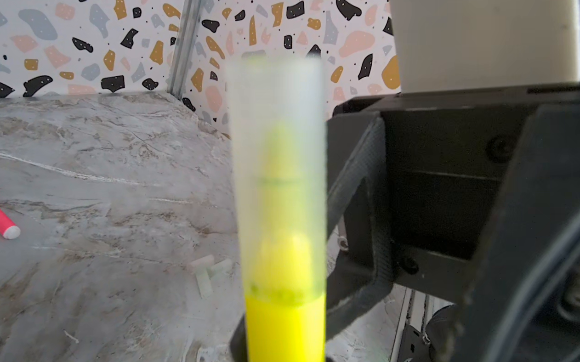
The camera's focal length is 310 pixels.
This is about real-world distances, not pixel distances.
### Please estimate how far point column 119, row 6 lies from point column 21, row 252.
Roughly 49 cm

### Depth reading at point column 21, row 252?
Roughly 34 cm

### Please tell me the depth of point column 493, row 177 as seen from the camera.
Roughly 9 cm

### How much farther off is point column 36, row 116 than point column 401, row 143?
Roughly 42 cm

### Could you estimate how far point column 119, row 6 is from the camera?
Roughly 64 cm

